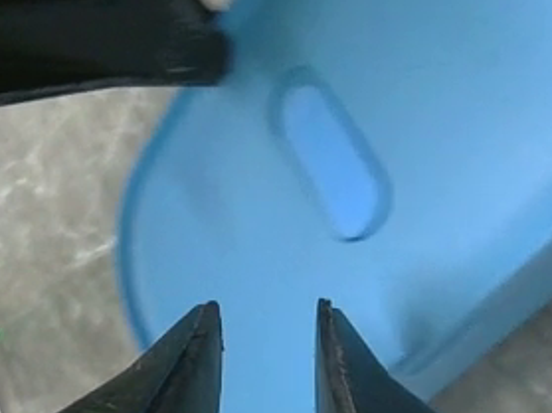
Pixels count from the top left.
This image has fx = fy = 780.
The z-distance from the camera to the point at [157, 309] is 234 millimeters.
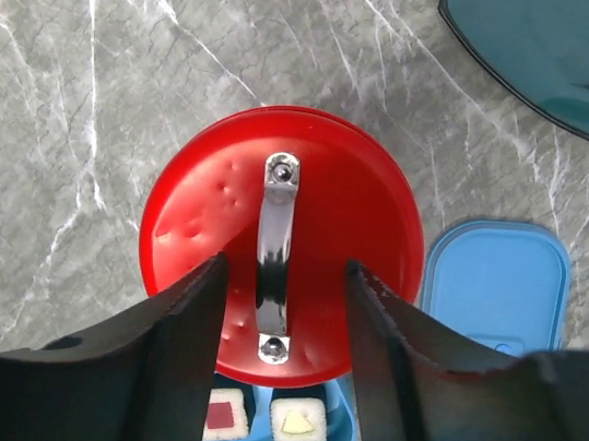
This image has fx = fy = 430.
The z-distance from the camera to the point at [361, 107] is 294 millimeters.
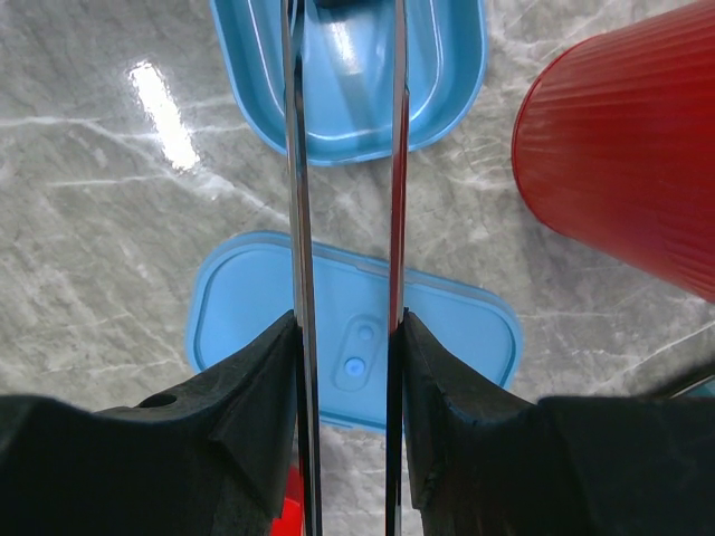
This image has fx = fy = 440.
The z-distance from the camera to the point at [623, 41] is 164 millimeters.
